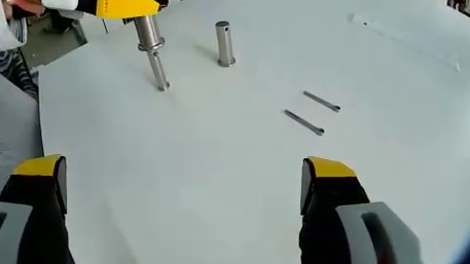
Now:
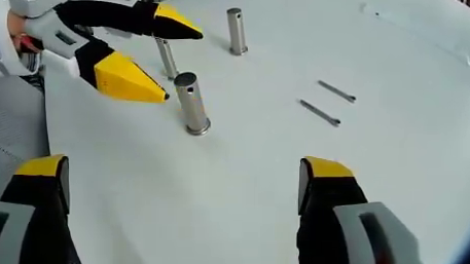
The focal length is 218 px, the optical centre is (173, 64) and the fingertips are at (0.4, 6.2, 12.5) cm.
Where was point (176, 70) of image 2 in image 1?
[166, 81]
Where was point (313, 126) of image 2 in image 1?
[298, 136]
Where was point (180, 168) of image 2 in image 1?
[173, 173]
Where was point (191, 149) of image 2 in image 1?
[183, 155]
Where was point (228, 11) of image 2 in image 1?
[217, 24]
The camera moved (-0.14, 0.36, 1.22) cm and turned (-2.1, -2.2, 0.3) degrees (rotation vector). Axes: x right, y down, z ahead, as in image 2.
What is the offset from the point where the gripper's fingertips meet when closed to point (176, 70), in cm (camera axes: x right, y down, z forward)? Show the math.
In image 1: (166, 81)
Lens distortion: small
Without the rotation = (166, 81) rotated by (2.1, 2.2, -0.3) degrees = (174, 73)
Disparity in y = 73 - 70 = 3 px, too small to triangulate
Depth by eye ~ 28.8 cm
Right of the camera = (x - centre x) * depth / focal length = (176 - 173) * 28.8 / 218 = 0.4 cm
Down from the camera = (y - centre y) * depth / focal length = (70 - 64) * 28.8 / 218 = 0.8 cm
Offset = (right, down, depth) - fingertips = (0.4, 0.8, 28.8) - (0.4, 6.2, 12.5) = (0.0, -5.4, 16.3) cm
If I closed now, would that point be between the fingertips? no
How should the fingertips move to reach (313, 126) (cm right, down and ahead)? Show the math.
In image 1: (298, 136)
Lens distortion: too large to triangulate
Depth by eye ~ 17.3 cm
Right of the camera ~ 13.5 cm
Down from the camera ~ 6.0 cm
Offset = (right, down, depth) - fingertips = (13.5, 6.0, 17.3) - (0.4, 6.2, 12.5) = (13.1, -0.2, 4.8) cm
If I closed now, would that point be between the fingertips? no
